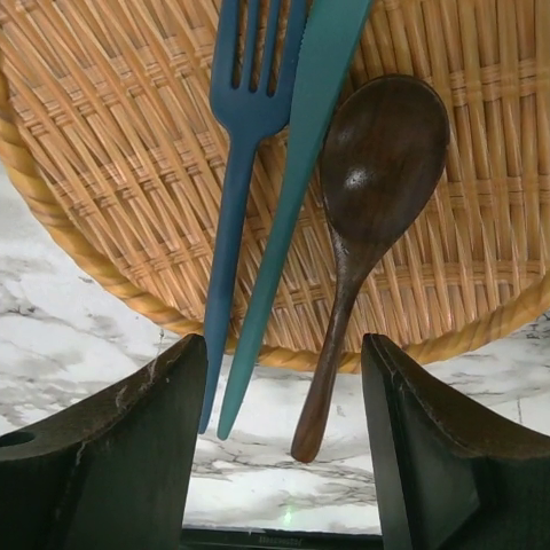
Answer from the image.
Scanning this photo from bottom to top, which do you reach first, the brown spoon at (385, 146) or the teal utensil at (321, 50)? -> the brown spoon
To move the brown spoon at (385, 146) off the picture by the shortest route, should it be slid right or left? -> right
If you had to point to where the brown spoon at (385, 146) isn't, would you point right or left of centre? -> left
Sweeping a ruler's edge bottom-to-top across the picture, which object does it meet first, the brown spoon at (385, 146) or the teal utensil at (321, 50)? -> the brown spoon
